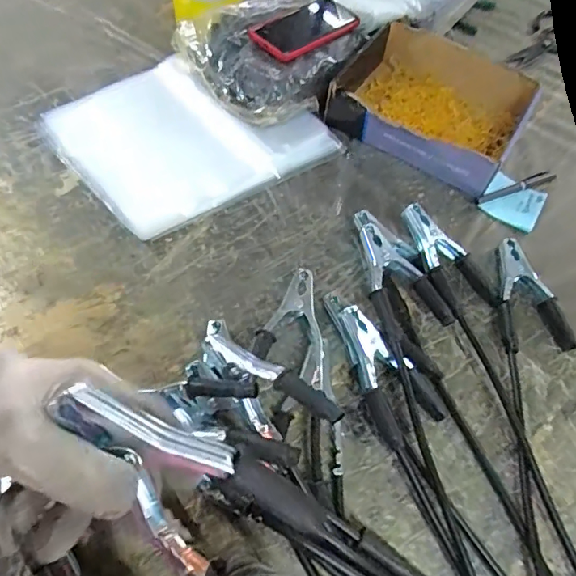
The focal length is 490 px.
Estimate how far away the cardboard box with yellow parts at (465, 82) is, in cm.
71.9
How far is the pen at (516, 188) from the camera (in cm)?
68.0
